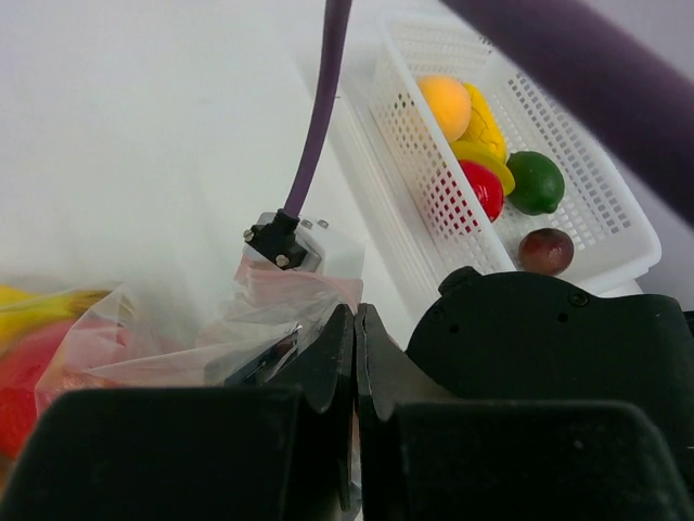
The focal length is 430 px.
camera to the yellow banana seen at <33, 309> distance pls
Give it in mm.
Estimated at 265 millimeters.
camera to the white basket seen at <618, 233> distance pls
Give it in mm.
Estimated at 498 millimeters.
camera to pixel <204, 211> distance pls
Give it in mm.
Estimated at 370 millimeters.
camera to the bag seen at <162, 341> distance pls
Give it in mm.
Estimated at 311 millimeters.
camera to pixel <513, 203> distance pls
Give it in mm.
Estimated at 533 millimeters.
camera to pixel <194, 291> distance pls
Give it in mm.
Estimated at 337 millimeters.
